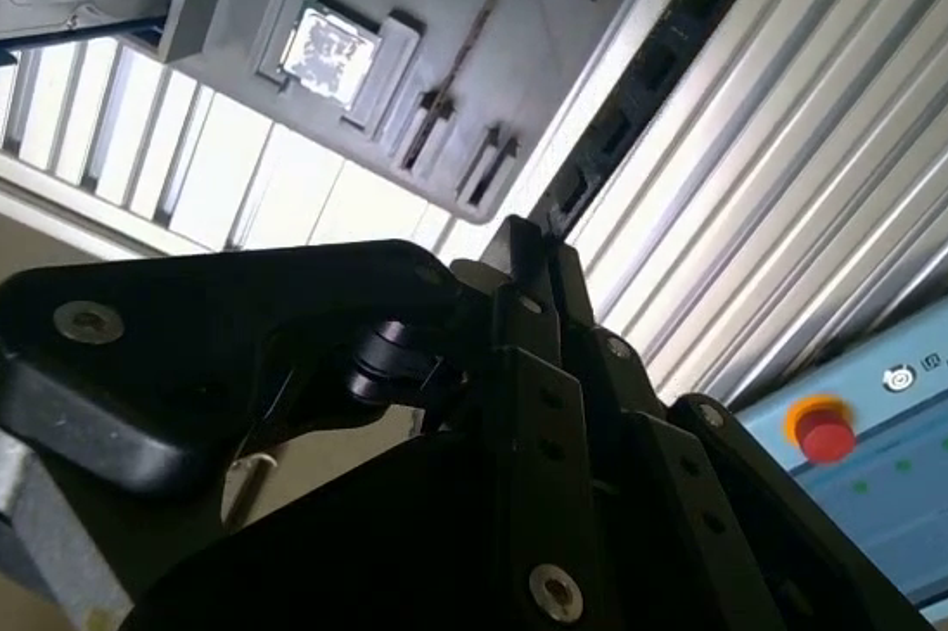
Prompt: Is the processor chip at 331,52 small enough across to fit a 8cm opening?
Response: yes

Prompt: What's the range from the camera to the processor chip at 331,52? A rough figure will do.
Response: 31cm

